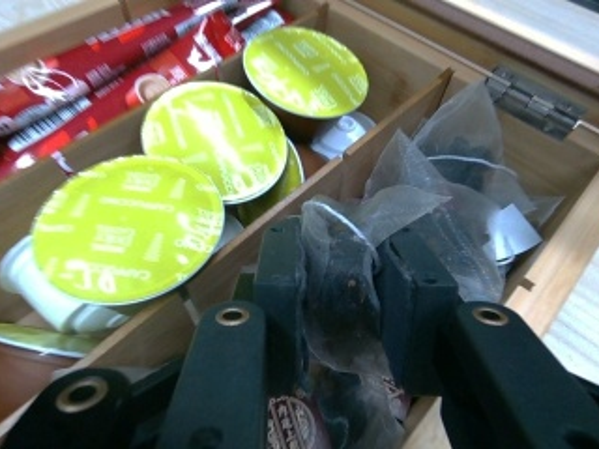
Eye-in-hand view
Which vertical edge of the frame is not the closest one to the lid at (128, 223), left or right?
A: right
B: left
A
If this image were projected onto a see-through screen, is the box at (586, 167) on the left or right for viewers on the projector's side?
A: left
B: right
B
